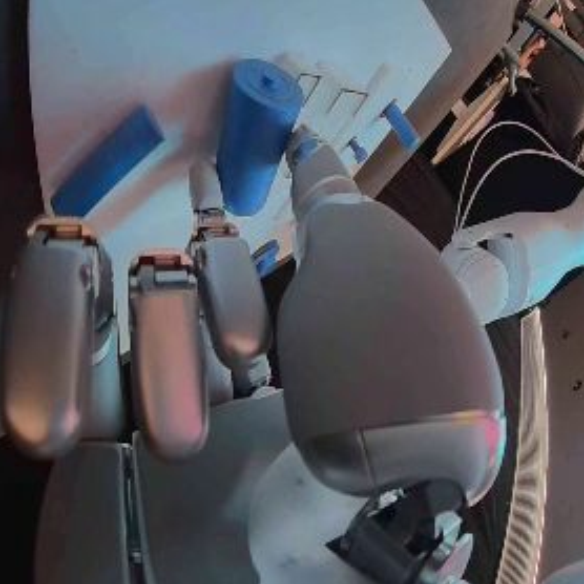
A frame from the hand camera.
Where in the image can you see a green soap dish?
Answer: Green soap dish not found.
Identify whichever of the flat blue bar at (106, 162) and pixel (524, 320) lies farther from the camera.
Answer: pixel (524, 320)
